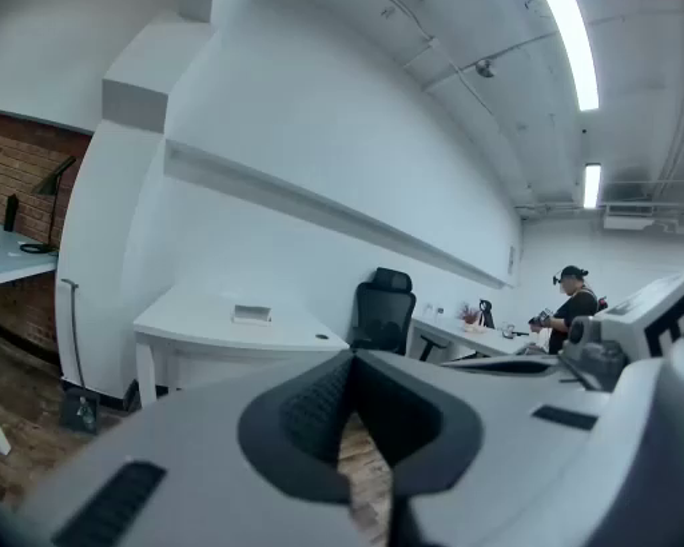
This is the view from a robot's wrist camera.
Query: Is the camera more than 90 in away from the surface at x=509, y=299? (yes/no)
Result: Yes.
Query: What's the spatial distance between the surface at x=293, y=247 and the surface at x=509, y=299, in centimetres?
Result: 464.6 cm.
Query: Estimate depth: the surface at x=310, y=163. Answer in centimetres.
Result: 107.6 cm.
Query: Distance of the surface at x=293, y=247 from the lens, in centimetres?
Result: 126.8 cm.
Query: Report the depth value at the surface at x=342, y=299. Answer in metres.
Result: 1.511 m.
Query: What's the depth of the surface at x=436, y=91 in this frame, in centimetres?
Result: 147.8 cm.
